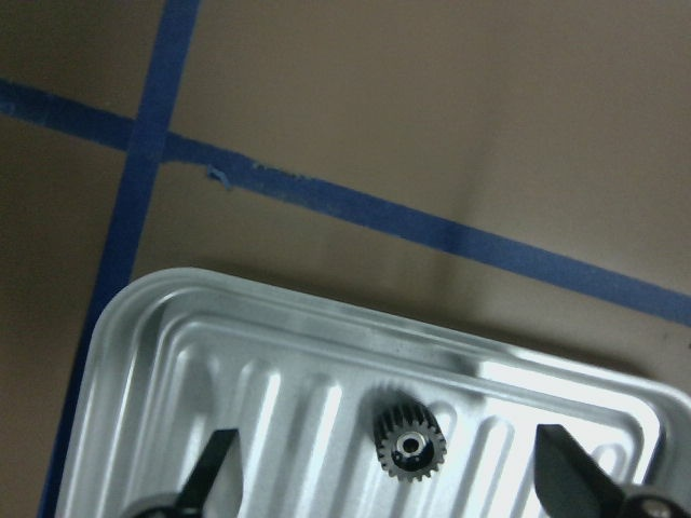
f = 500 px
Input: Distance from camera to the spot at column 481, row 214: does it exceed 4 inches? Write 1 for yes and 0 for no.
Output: 1
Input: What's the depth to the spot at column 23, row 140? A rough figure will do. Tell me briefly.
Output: Roughly 6 inches from the viewpoint.
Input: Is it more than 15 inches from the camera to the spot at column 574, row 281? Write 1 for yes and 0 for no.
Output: 0
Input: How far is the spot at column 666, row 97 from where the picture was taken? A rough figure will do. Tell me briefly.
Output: Close to 6 inches.
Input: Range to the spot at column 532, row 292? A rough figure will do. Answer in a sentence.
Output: It's 6 inches away.
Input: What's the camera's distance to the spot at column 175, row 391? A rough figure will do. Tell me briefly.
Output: Somewhere near 6 inches.
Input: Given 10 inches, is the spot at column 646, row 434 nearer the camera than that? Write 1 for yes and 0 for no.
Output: 1
